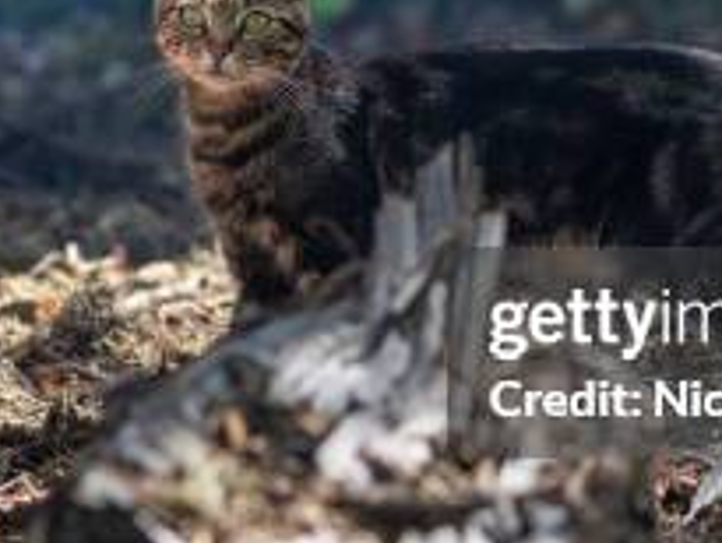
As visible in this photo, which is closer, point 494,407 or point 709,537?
point 494,407

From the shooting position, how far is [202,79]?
14.2 feet

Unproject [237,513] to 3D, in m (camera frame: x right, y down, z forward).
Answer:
(-0.14, 0.28, 2.41)

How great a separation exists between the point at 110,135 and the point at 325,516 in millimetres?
4573

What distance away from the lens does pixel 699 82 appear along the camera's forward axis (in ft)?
14.5

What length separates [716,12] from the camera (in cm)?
827

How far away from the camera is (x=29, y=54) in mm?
7841

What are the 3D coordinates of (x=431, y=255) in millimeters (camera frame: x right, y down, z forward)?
(90, -21, 2677)

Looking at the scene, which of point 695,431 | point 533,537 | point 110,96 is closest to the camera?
point 533,537

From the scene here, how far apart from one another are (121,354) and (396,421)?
173 centimetres

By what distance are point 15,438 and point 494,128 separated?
1.25 metres

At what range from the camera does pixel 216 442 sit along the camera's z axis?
2.48 meters

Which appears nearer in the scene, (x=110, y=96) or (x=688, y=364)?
(x=688, y=364)

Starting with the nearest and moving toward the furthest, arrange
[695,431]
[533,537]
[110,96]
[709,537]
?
1. [533,537]
2. [709,537]
3. [695,431]
4. [110,96]

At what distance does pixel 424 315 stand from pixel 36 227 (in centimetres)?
309

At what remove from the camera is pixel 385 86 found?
4407 mm

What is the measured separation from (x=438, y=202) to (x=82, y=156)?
3.79 meters

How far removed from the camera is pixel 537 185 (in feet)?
14.0

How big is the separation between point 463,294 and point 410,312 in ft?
0.34

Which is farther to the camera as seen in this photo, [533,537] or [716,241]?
[716,241]

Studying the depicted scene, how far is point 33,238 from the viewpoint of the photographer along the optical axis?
214 inches

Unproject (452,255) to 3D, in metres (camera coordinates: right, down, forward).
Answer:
(0.12, -0.02, 2.69)

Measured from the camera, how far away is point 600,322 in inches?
160
